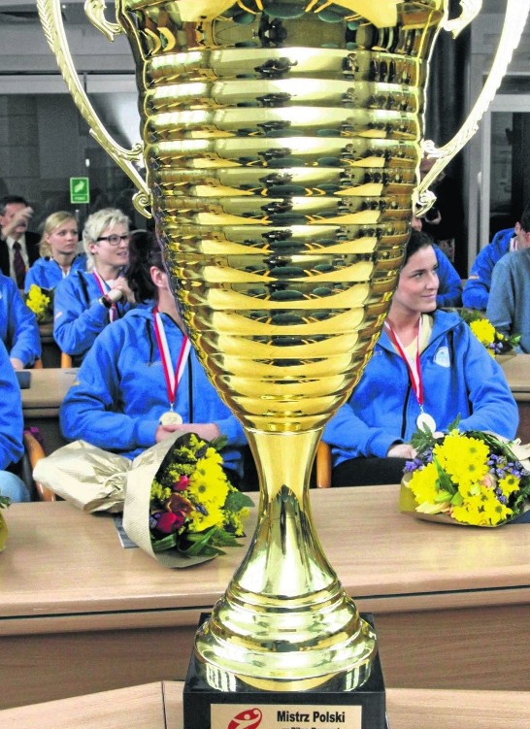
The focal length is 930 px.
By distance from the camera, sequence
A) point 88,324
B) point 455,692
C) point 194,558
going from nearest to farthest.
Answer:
point 455,692, point 194,558, point 88,324

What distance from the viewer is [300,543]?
87cm

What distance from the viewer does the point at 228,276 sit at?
769 mm

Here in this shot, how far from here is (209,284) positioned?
0.79 m

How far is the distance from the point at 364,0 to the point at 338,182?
0.14m

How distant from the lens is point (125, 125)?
31.5ft

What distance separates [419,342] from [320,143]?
7.98 ft

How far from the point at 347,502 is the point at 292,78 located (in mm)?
1411

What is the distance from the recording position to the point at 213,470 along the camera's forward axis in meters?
1.73

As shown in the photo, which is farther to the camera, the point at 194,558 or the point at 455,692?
the point at 194,558

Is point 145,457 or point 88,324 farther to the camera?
point 88,324

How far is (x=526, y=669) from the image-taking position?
5.55ft

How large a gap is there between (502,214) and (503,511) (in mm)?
10050

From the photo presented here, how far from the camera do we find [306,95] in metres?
0.72

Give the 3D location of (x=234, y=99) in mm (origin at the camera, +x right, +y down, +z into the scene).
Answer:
(-24, -207, 720)

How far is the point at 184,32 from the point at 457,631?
124cm

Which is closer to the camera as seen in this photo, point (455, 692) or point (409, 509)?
point (455, 692)

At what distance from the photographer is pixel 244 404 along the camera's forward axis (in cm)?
85

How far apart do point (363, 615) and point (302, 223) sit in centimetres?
45

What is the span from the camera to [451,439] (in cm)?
189

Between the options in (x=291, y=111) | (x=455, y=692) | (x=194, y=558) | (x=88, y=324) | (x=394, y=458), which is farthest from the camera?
(x=88, y=324)

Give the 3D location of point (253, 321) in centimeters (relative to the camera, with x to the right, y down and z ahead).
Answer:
(-1, -4, 78)

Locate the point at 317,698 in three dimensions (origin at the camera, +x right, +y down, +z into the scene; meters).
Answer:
(0.05, 0.29, 0.80)
